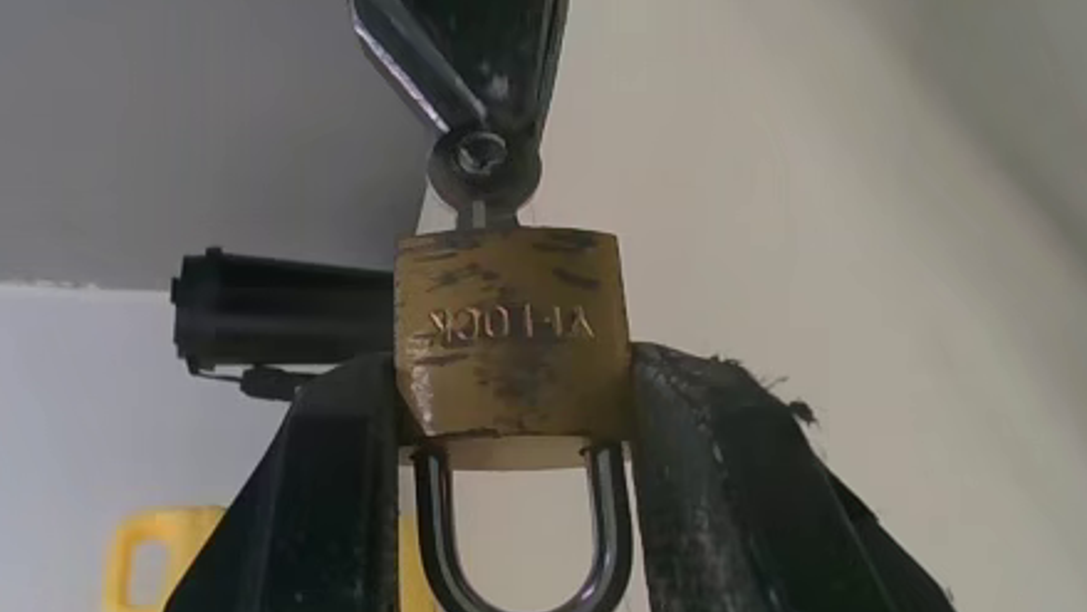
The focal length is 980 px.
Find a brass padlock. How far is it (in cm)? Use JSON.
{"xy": [513, 338], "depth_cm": 9.6}
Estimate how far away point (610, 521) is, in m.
0.10
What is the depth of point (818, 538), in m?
0.07
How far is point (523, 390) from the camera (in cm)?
9.4
